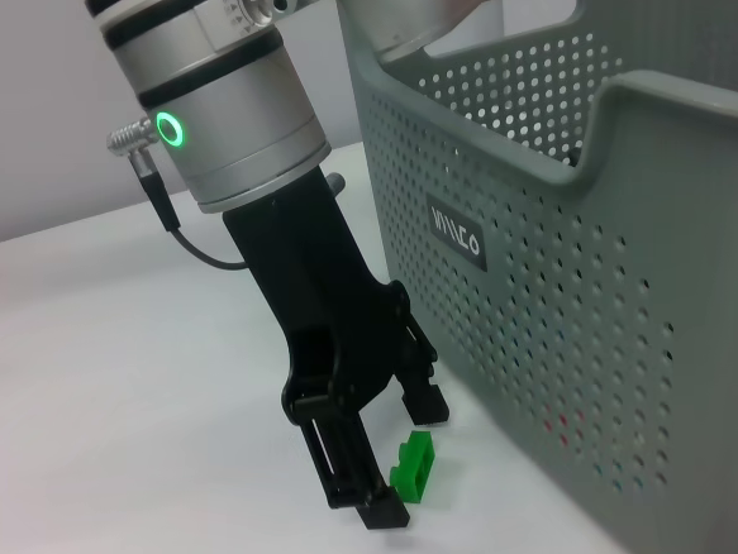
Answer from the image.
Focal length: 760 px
[INFO] closest to lens, the small green block at <414, 466> or the spot at pixel <631, 211>: The spot at pixel <631, 211>
[INFO] greater camera distance (the spot at pixel <162, 453>, the spot at pixel <38, 137>): The spot at pixel <38, 137>
[INFO] larger camera distance the spot at pixel <475, 141> or the spot at pixel <705, 89>: The spot at pixel <475, 141>
